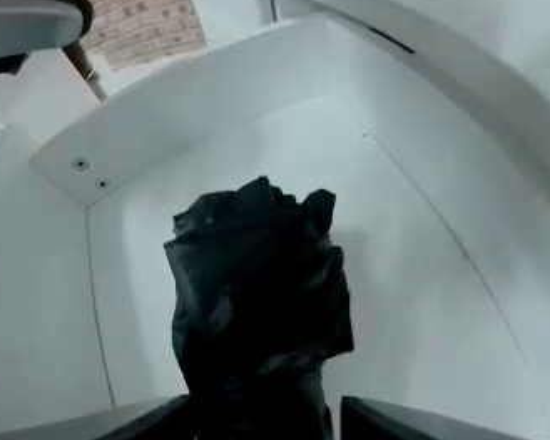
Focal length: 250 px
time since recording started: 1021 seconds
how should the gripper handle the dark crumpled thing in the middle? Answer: grip it firmly around its bunched-up middle so the loose folds don't slip or snag.
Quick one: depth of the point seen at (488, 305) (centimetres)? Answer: Depth: 13.3 cm.
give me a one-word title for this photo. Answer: crumpled
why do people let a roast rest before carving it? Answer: resting helps the meat hold on to its juices so less runs out when it's cut.
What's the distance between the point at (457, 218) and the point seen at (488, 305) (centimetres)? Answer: That's roughly 6.2 cm.
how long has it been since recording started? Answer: 1021 seconds
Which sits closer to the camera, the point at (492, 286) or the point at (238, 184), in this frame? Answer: That's the point at (492, 286).
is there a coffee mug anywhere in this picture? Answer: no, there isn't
